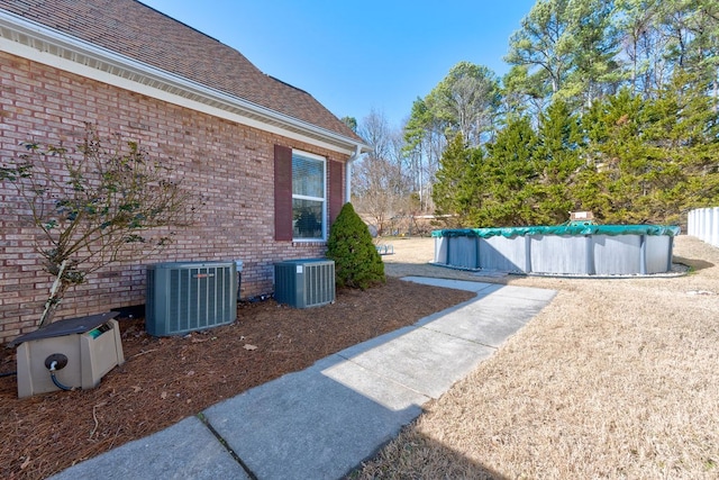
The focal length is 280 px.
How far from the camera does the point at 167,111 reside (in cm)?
406

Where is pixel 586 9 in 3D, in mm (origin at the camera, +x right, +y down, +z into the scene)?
(14644, -14825, 18281)

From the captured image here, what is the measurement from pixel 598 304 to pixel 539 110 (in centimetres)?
2297

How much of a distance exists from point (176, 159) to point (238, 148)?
3.17 feet

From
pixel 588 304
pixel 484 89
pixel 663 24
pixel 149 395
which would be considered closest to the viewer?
pixel 149 395

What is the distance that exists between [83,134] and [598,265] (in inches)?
420

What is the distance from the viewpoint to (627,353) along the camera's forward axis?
292 centimetres

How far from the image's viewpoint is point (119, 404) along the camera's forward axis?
80.7 inches

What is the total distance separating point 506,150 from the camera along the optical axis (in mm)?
16094

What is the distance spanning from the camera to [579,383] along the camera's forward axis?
7.75ft

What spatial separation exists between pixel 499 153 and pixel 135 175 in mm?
17372

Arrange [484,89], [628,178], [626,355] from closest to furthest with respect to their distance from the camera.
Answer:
[626,355]
[628,178]
[484,89]

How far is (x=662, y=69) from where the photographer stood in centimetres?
1873

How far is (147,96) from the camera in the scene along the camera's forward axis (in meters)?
3.86

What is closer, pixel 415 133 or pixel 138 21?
pixel 138 21

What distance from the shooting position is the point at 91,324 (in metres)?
2.33

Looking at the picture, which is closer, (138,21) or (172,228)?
(172,228)

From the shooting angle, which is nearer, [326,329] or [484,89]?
[326,329]

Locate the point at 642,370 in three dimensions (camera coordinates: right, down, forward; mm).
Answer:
(2561, 1181, 2574)

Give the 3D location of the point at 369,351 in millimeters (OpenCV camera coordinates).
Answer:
(103, 1204, 3074)

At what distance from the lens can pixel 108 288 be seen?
3.54 m

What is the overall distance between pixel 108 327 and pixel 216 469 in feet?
5.94

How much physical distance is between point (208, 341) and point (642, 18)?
29247mm
